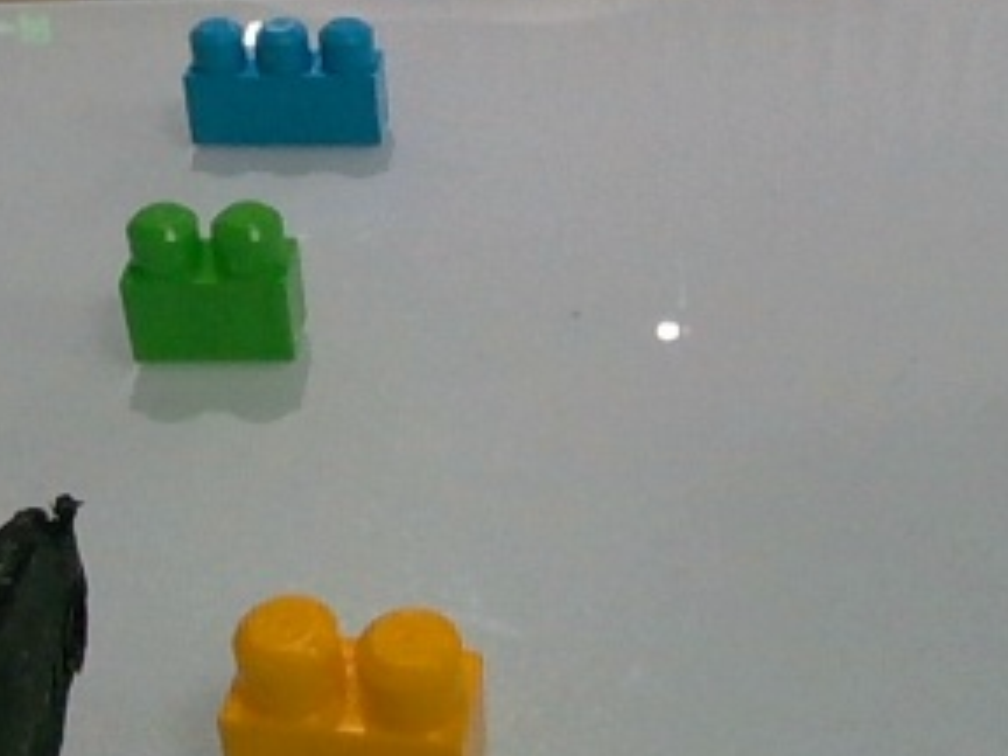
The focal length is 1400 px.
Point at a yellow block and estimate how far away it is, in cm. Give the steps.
Location: (348, 733)
Opposite edges: (226, 700), (480, 730)
Size in pixels = √((480 - 226)² + (730 - 700)²) = 256 px
Actual size ≈ 6.5 cm
Distance = focal length × actual size / size in pixels = 1400 × 6.5 / 256 = 35.5 cm
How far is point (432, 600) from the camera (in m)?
0.44
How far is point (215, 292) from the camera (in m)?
0.53
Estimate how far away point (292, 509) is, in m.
0.48
